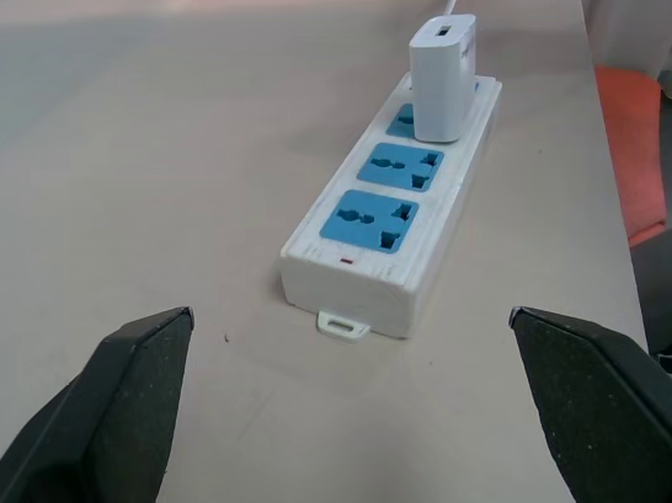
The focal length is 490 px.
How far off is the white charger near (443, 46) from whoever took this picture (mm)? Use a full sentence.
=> Along the camera's viewing axis, the white charger near (443, 46) is 202 millimeters out.
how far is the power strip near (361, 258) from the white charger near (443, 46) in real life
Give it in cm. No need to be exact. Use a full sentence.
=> The distance of the white charger near (443, 46) from the power strip near (361, 258) is about 10 centimeters.
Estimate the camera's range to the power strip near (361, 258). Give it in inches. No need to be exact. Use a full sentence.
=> The distance between the lens and the power strip near (361, 258) is 7 inches.
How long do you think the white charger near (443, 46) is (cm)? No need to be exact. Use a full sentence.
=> In real life, the white charger near (443, 46) is about 6 centimeters long.
